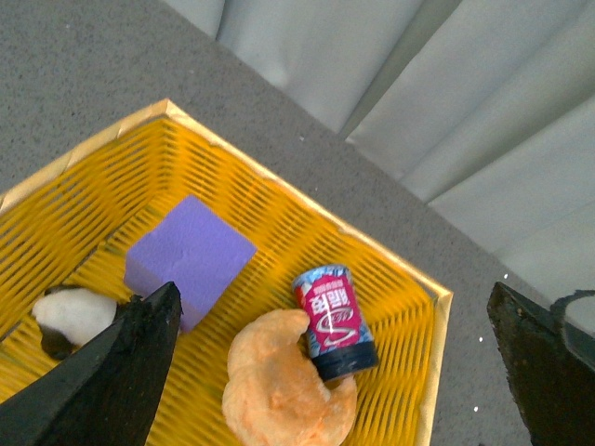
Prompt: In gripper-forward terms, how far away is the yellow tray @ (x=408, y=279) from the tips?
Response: 0.160 m

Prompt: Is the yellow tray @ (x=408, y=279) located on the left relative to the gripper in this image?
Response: No

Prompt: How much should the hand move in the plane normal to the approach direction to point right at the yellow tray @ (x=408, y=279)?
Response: 0.080 m right, then 0.119 m down

